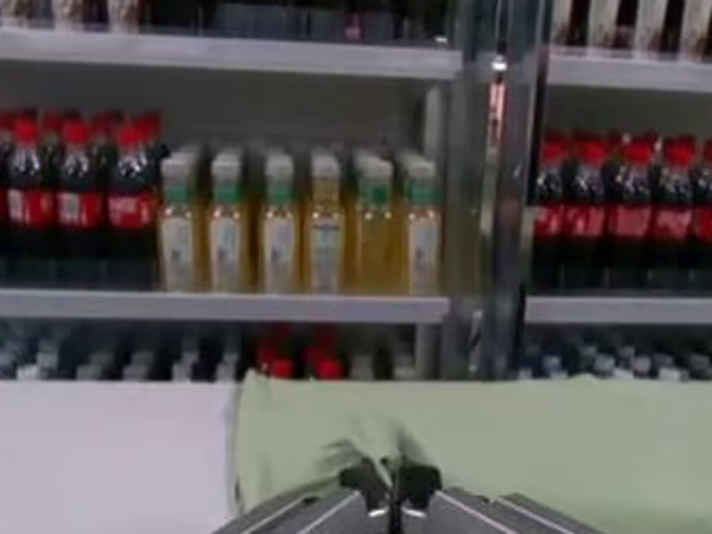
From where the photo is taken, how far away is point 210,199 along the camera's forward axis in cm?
106.4

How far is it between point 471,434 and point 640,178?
2.562 feet

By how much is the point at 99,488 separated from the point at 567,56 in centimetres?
89.4

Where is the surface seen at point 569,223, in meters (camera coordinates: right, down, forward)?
(0.328, -0.066, 1.095)

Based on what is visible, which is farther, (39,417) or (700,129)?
(700,129)

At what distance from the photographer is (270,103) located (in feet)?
4.322

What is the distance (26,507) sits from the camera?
347 millimetres

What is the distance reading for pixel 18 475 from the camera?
1.231 ft

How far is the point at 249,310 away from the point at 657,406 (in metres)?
0.644

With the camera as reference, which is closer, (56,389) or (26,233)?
(56,389)

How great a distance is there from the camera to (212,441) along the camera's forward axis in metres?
0.429

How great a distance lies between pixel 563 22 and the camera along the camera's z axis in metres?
1.062

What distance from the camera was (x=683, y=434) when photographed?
18.56 inches

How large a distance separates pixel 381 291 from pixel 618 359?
0.484 metres

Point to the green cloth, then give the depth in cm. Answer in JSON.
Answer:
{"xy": [687, 500], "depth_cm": 38.3}

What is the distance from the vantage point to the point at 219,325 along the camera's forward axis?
1.280 m

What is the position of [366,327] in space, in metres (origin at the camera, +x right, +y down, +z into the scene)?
(0.019, 0.113, 1.292)

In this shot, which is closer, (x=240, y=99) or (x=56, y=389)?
(x=56, y=389)
